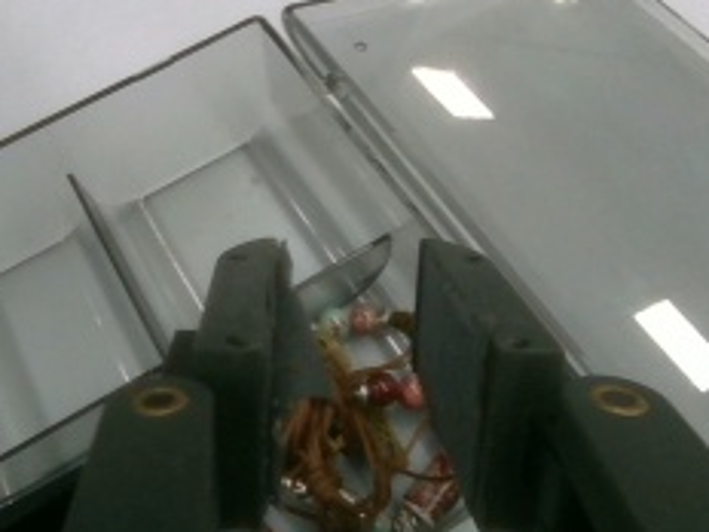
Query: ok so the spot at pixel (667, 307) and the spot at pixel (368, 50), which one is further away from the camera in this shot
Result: The spot at pixel (368, 50)
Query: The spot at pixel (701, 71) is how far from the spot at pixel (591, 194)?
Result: Approximately 5.8 centimetres
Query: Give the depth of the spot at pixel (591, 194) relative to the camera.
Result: Approximately 19.4 centimetres
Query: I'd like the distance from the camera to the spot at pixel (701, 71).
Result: Approximately 21.2 centimetres
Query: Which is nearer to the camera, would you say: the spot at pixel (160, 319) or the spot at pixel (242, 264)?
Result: The spot at pixel (242, 264)
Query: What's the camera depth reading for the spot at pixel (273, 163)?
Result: Approximately 19.4 centimetres
